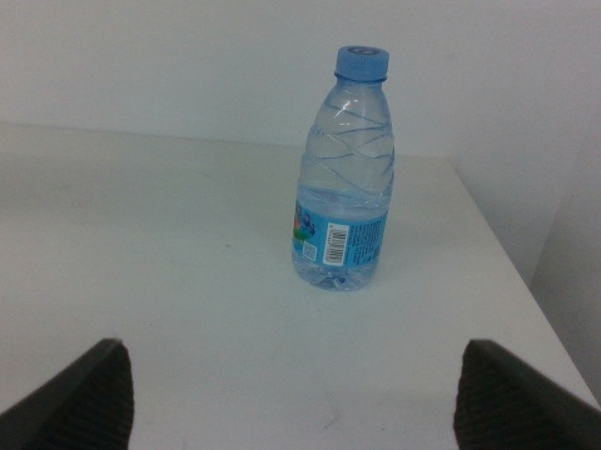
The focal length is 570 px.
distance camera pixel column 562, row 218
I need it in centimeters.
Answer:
Approx. 68.8 cm.
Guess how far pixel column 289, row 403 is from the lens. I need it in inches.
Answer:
Approx. 12.7 in.
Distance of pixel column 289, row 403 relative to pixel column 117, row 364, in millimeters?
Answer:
Approx. 232 mm.
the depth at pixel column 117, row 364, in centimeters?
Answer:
Approx. 10.5 cm.
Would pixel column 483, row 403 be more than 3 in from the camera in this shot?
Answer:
Yes.
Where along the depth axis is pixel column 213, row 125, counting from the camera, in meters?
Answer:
Approx. 0.633 m.
